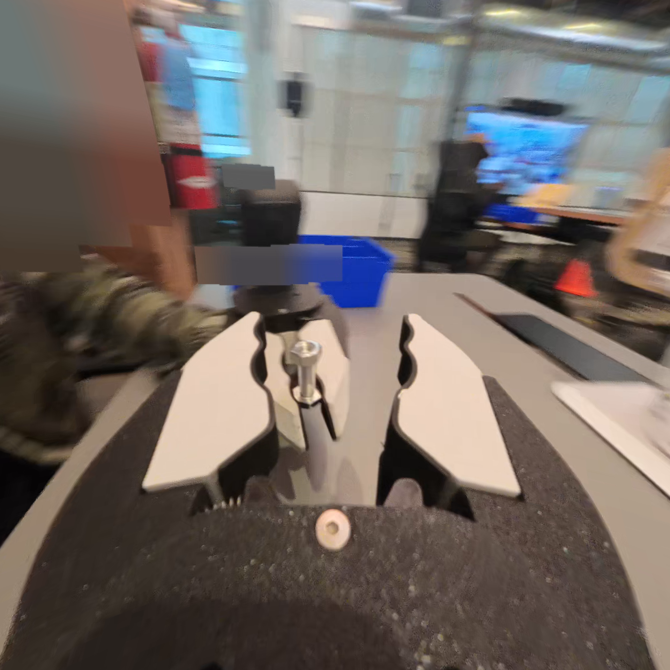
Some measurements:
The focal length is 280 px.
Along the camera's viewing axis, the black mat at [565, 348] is 18.3 in out.
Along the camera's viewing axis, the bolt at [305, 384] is 6.7 in out.
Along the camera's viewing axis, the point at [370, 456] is 10.4 in out.
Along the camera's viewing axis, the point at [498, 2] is 133.4 in out.
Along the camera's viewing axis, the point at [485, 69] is 153.6 in out.
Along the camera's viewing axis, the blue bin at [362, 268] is 20.0 in out.
